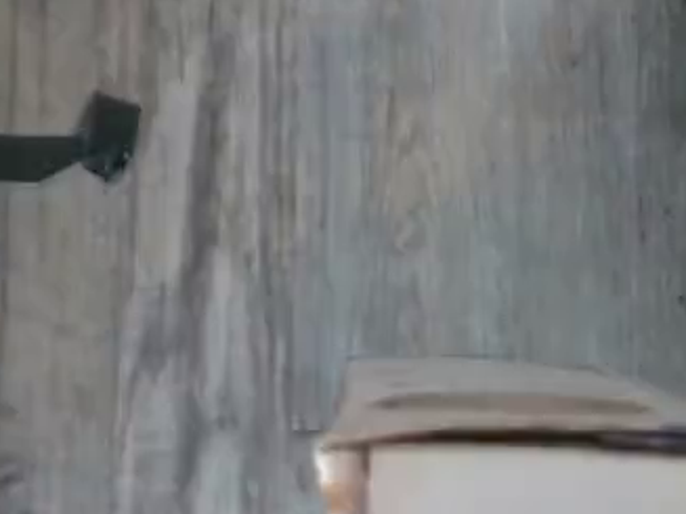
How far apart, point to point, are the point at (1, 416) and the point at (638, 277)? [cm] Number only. 25.6
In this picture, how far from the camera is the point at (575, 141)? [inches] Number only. 19.6
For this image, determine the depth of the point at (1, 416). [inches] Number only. 19.6
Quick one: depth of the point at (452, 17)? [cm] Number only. 50.6
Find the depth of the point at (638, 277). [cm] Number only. 49.2
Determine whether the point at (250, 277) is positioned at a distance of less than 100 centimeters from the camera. Yes.
